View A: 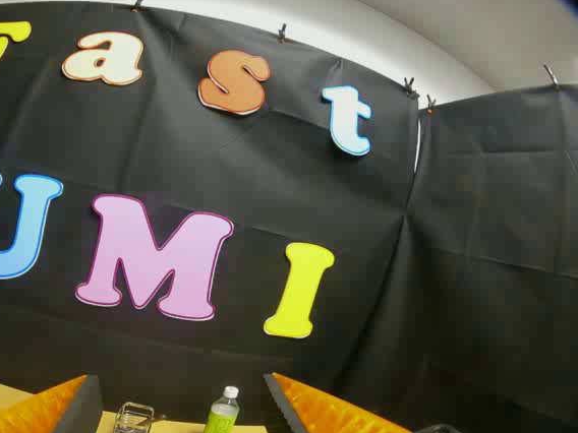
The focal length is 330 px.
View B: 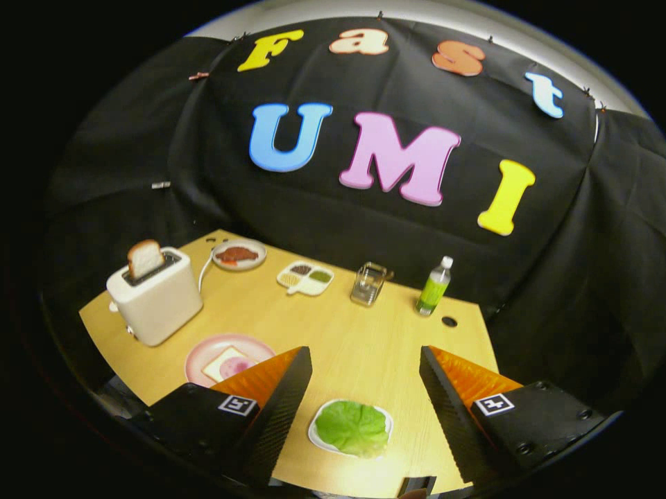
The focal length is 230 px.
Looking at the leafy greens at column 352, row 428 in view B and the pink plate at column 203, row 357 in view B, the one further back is the pink plate.
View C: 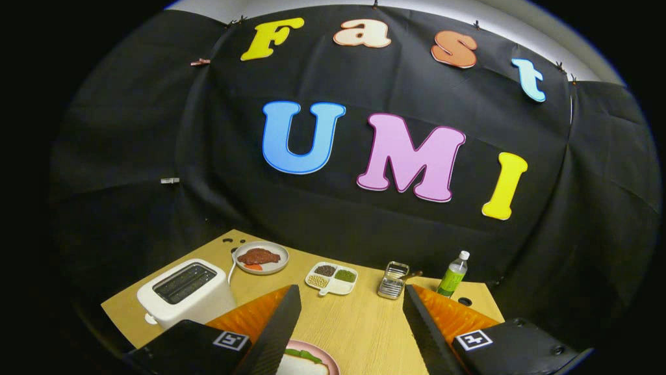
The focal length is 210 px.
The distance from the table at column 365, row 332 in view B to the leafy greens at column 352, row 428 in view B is 11 in.
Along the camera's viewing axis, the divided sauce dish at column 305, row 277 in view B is 28 in out.
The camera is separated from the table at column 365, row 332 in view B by 21 in.
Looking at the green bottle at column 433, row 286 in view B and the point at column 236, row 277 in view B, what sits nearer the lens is the green bottle at column 433, row 286 in view B.
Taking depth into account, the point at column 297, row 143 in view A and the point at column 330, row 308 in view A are 21 in apart.
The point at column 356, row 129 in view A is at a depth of 40 in.
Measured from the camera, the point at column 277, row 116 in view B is 27 in away.
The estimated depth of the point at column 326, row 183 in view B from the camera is 30 in.
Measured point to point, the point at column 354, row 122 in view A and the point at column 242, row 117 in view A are 14 in apart.
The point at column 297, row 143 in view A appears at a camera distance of 37 in.
